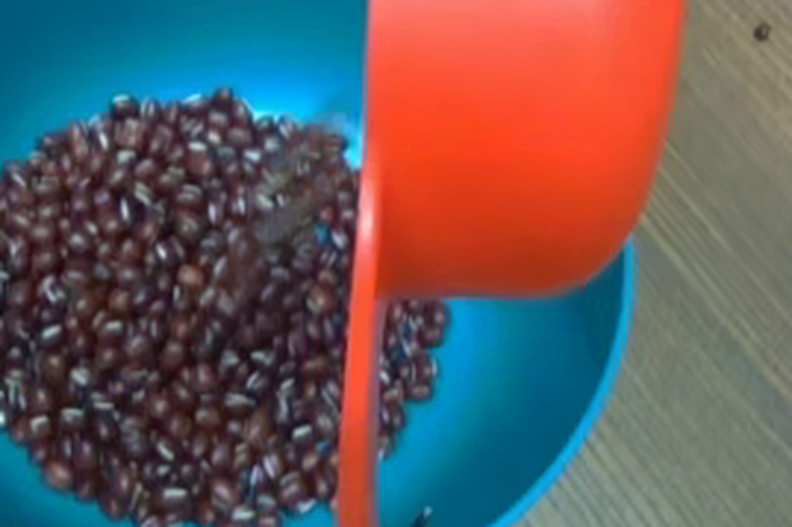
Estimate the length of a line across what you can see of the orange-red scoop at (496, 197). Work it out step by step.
Actual size ≈ 2.7 cm
Endpoints: (363, 189), (639, 207)
Size in the image = sqrt((639 - 363)^2 + (207 - 189)^2) = 277 px
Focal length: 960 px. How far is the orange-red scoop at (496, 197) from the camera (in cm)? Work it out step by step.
Distance from the camera = focal length * actual size / size in the image = 960 * 2.7 / 277 = 9.4 cm
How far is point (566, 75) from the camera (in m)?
0.086
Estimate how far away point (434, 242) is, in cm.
9.5
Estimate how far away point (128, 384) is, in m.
0.226
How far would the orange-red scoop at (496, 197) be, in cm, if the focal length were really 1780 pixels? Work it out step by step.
Distance from the camera = focal length * actual size / size in the image = 1780 * 2.7 / 277 = 17.4 cm
